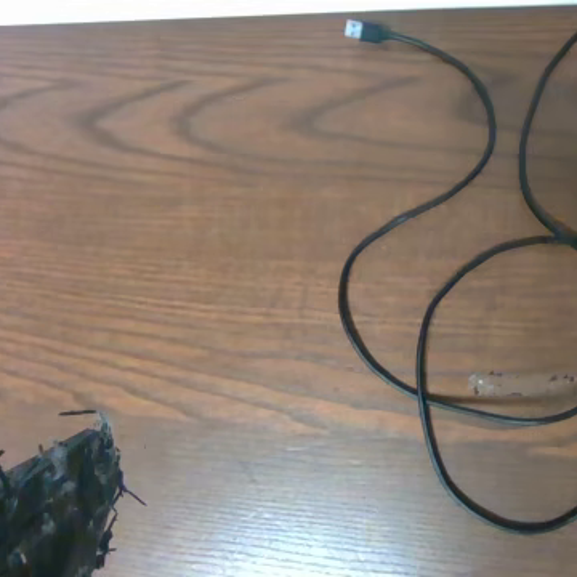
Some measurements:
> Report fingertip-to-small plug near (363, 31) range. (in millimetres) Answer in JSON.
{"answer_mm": 409}
